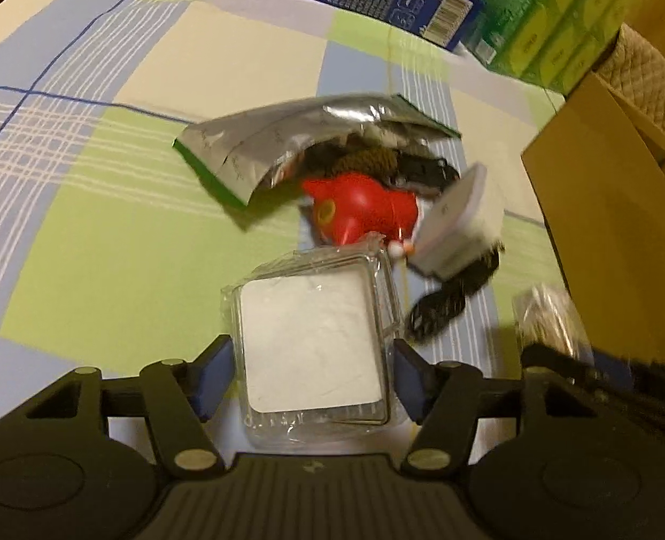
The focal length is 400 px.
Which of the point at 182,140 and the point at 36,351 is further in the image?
the point at 182,140

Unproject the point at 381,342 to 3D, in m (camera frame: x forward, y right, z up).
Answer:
(0.143, 0.018, -0.026)

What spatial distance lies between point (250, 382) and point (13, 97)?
26.8 cm

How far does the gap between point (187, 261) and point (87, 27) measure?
10.13 inches

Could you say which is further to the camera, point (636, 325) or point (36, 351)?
point (636, 325)

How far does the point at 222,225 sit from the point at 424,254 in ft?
0.394

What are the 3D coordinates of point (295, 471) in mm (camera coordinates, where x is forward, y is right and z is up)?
(60, -6, -33)

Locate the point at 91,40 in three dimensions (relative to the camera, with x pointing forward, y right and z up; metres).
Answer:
(0.252, -0.203, 0.193)

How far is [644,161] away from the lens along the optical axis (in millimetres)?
234

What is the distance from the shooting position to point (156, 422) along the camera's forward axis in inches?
2.79

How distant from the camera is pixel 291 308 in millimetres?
146

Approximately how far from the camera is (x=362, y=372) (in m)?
0.138

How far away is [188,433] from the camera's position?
0.068 metres

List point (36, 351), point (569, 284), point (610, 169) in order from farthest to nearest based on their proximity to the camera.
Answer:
point (569, 284) > point (610, 169) > point (36, 351)

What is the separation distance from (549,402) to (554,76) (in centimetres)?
64.8

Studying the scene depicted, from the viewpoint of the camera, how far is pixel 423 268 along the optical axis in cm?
24.6

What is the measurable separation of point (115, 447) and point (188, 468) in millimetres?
15

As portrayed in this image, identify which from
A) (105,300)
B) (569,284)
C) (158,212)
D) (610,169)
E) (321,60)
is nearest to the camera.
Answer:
(105,300)

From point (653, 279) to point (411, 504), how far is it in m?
0.282

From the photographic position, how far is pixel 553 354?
177 mm

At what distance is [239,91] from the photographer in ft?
0.917

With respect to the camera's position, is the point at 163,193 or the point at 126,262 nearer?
the point at 126,262

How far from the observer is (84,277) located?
17.5 centimetres
